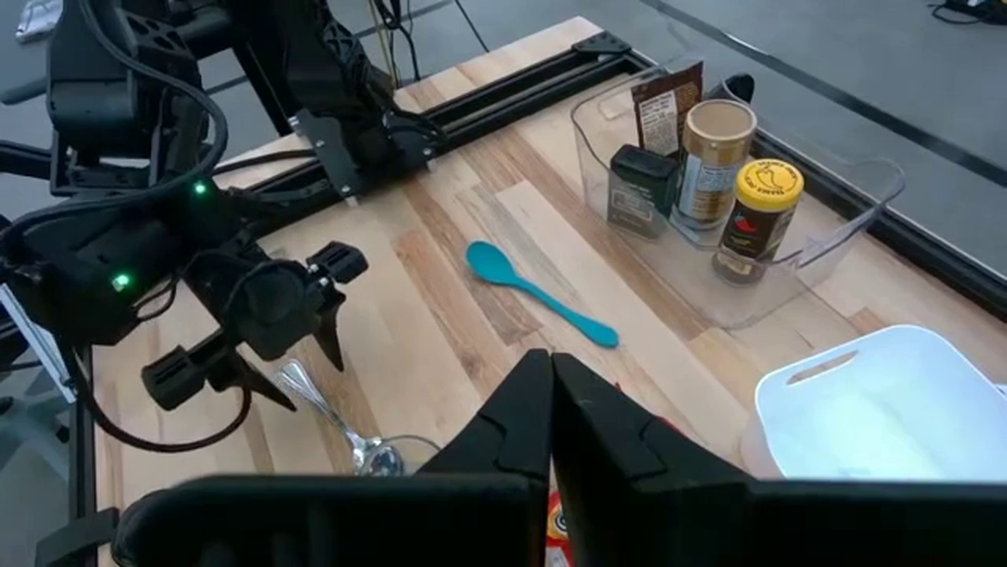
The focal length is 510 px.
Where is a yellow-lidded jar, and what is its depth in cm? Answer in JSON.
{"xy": [771, 180], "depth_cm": 39.7}
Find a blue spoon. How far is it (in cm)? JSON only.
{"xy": [491, 265], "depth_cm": 51.8}
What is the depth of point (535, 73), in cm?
70.8
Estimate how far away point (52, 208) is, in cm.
27.3
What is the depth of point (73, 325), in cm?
28.7
